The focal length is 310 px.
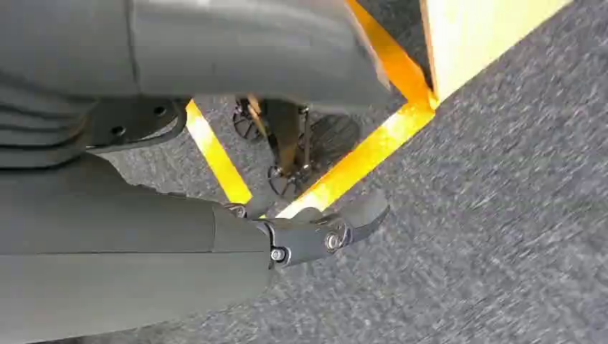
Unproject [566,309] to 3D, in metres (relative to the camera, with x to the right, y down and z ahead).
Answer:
(0.419, 0.216, 0.491)

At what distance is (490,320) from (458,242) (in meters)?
0.14

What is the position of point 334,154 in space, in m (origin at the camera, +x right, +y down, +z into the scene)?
(0.064, -0.043, 0.668)

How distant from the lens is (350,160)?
66.4 cm

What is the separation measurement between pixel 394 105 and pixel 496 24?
0.21 meters

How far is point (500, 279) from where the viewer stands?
53.1 centimetres

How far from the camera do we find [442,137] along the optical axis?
1.958 ft

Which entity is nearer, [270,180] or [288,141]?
[288,141]

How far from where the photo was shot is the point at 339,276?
64.4 centimetres

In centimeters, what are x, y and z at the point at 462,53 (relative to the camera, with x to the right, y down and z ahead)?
(26.2, -20.2, 51.3)

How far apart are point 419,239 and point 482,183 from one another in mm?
154

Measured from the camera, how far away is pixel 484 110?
0.57 m

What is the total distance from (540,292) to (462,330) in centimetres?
14.1

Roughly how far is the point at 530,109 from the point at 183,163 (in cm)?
78.9

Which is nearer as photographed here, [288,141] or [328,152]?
[288,141]

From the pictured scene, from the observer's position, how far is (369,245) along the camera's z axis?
626mm

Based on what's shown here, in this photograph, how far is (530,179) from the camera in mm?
532

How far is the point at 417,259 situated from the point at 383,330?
15.4 centimetres

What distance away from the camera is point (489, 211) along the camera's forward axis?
55.1 centimetres

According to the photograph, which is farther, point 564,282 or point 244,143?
point 244,143

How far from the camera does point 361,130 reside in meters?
0.66
